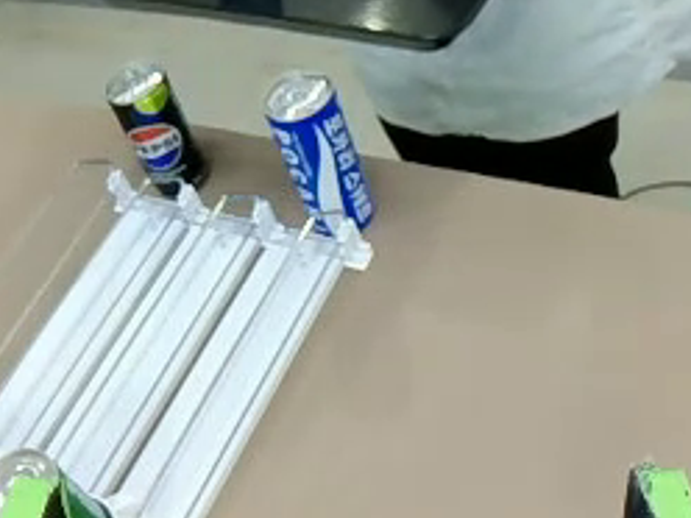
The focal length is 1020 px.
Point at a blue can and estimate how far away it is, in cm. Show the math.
Pixel: (310, 135)
Opposite edges: (290, 74), (341, 215)
Size in the image = √((341 − 290)² + (215 − 74)²) = 150 px
Real size ≈ 11.2 cm
Depth = focal length × real size ÷ size in the image = 1020 × 11.2 ÷ 150 = 76.2 cm
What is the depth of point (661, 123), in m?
1.956
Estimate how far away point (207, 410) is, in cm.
68.7
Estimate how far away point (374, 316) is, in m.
0.717
